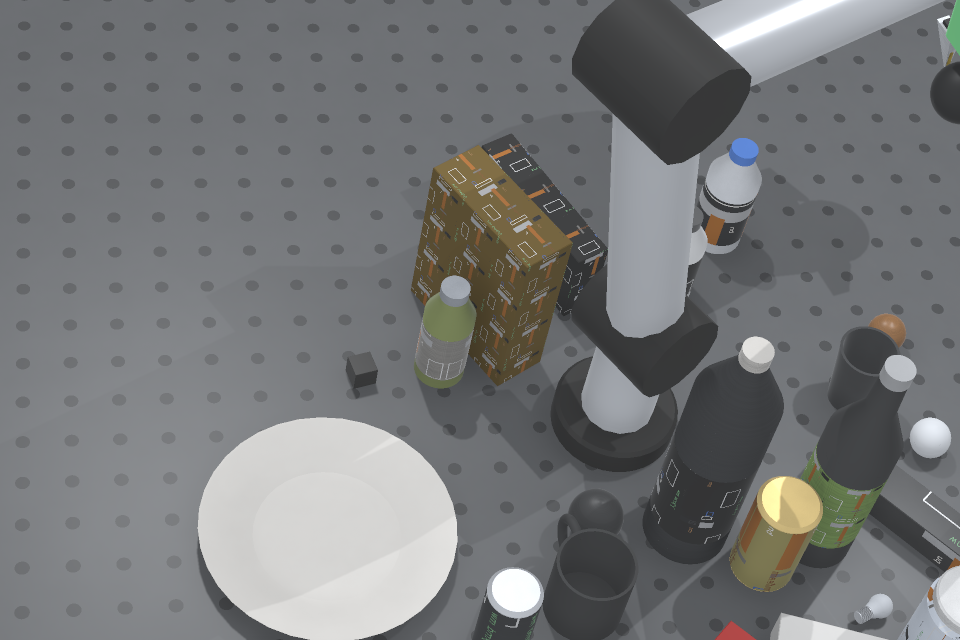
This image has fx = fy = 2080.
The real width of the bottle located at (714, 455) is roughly 0.09 metres.
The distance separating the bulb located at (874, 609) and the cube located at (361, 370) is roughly 0.58 metres.
